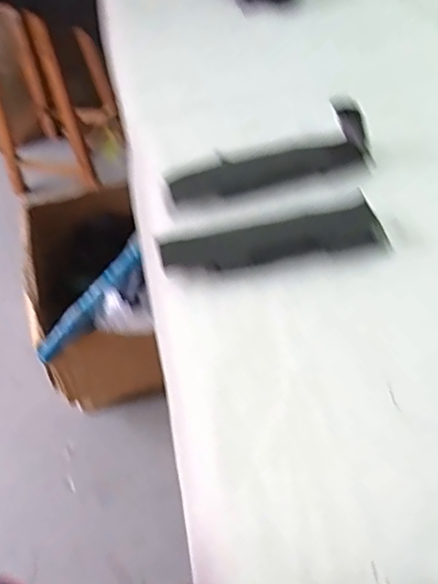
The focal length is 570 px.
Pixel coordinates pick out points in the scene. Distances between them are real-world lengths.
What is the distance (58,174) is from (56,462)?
0.770m

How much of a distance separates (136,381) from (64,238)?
0.351 m

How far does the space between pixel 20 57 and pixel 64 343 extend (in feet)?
3.159

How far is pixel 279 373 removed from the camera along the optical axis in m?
0.424

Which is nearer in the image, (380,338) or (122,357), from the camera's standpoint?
(380,338)

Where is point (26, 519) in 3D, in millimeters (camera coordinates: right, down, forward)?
(-382, 450, 1105)

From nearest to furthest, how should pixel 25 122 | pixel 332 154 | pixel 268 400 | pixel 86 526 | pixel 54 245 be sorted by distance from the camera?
pixel 268 400, pixel 332 154, pixel 86 526, pixel 54 245, pixel 25 122

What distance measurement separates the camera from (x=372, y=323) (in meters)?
0.443

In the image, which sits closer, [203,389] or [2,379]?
[203,389]

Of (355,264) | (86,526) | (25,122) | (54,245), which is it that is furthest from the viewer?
(25,122)

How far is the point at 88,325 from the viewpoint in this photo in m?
1.002

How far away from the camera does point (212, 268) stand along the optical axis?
485 millimetres

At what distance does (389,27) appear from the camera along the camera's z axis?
2.687 feet

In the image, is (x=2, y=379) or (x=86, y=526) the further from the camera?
(x=2, y=379)

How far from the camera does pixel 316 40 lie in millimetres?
773

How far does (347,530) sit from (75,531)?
881mm

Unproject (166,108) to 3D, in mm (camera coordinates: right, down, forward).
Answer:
(-60, -209, 651)

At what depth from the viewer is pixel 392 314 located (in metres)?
0.447

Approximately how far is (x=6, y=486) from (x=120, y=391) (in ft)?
0.965

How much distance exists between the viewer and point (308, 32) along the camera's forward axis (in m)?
0.769

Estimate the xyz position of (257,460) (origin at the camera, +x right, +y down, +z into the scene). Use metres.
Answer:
(0.027, 0.118, 0.395)

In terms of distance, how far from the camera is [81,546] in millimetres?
1088

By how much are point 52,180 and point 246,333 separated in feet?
4.058
